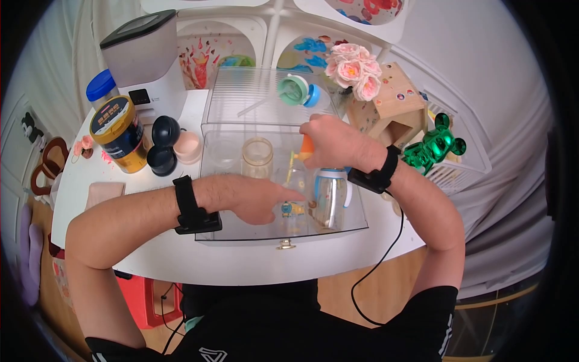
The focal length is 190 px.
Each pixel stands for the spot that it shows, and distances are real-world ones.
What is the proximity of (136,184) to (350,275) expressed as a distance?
3.915 ft

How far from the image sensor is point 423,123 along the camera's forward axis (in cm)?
45.1

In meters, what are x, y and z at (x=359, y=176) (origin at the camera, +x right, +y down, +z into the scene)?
(0.136, 0.004, 0.285)

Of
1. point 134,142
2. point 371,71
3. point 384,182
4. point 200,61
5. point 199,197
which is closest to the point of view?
point 199,197

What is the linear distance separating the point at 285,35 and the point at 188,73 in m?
0.415

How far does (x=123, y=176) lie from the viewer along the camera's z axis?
380 millimetres

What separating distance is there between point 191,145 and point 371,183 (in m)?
0.411

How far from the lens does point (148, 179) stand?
405 mm

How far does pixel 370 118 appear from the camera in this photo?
1.673ft

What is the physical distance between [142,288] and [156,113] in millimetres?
620

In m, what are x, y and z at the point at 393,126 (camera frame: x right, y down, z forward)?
(0.446, -0.183, 0.591)

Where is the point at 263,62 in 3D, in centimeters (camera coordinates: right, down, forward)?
(-5.3, -43.9, 63.8)

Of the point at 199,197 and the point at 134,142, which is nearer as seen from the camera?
the point at 199,197

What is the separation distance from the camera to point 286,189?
29.4 cm

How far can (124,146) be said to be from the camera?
1.029 feet

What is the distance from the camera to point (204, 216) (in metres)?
0.206

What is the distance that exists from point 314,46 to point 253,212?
2.325ft

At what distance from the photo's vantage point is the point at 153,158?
1.335 ft

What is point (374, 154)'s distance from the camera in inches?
9.23

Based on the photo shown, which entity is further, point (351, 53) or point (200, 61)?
point (200, 61)

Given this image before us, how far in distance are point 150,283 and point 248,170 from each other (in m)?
0.611

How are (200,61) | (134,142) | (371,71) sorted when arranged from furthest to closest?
1. (200,61)
2. (371,71)
3. (134,142)
